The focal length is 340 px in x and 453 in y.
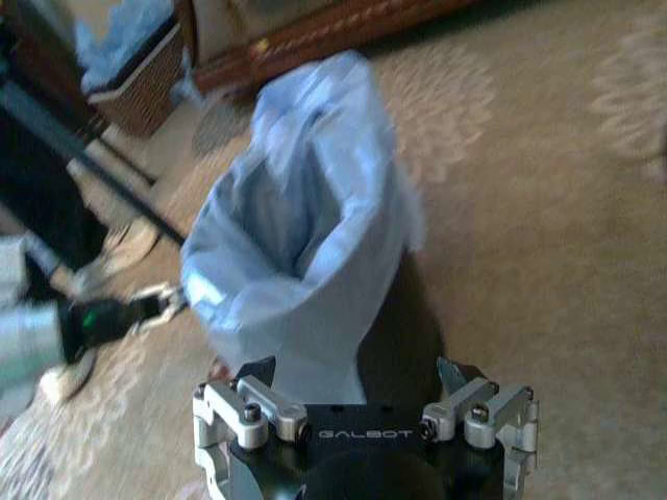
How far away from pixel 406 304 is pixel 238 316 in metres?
0.17

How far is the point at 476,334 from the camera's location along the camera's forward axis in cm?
45.1

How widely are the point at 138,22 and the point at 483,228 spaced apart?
151.5cm

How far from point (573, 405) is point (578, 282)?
125 mm

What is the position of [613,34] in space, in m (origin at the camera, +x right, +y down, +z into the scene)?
(0.498, -0.300, 0.608)

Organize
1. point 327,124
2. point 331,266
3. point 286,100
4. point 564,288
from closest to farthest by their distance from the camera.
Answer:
point 331,266 → point 327,124 → point 286,100 → point 564,288

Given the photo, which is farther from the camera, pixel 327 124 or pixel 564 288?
pixel 564 288

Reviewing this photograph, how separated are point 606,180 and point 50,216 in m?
1.14

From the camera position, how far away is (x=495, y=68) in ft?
2.31

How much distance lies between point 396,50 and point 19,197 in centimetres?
96.6

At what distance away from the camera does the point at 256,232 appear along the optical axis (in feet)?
1.27

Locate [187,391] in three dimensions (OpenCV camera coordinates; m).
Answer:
(-0.271, 0.182, 0.612)

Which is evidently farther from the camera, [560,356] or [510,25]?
[510,25]

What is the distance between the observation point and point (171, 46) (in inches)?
57.36

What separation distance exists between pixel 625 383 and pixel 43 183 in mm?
1128

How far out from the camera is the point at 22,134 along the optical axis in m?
0.79

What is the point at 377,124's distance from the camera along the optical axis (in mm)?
313

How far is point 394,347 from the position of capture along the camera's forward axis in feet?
1.12

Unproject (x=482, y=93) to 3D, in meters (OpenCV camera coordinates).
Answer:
(0.296, -0.250, 0.689)

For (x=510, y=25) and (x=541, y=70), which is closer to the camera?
(x=541, y=70)

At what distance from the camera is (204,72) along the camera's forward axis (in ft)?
3.41

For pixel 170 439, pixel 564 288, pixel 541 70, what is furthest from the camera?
pixel 541 70

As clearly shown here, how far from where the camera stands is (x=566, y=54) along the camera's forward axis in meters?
0.64
